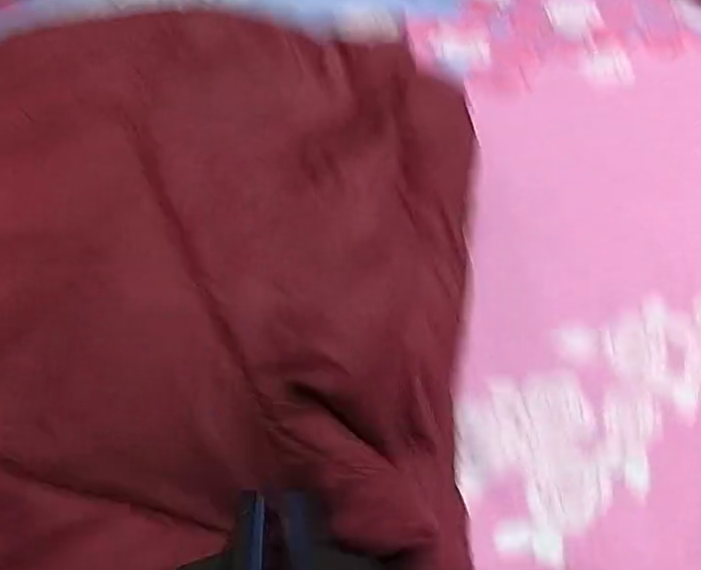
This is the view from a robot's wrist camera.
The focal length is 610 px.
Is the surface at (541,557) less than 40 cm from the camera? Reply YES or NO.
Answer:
YES.
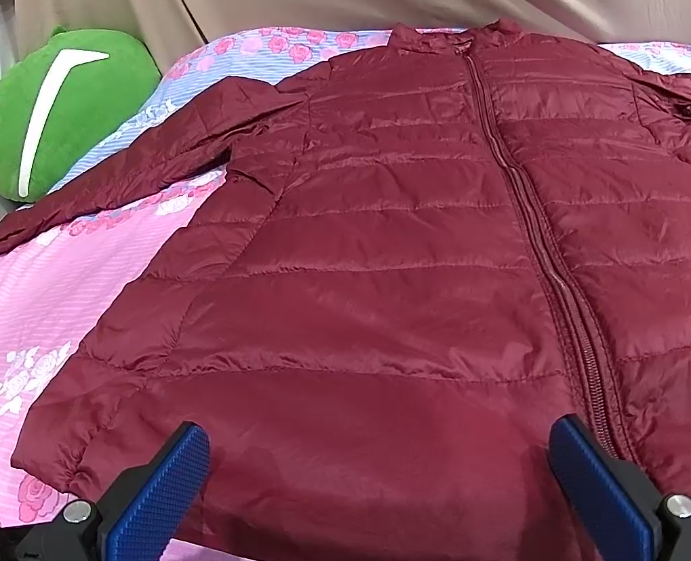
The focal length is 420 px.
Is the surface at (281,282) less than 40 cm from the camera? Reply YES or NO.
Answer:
YES.
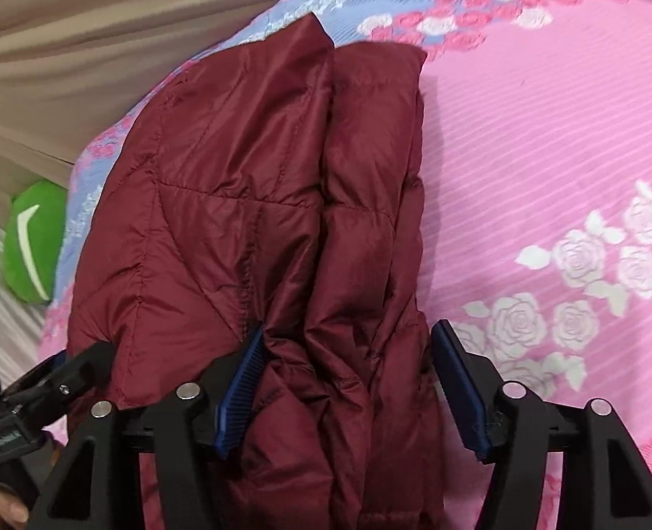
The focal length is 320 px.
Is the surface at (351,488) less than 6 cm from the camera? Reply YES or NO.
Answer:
NO.
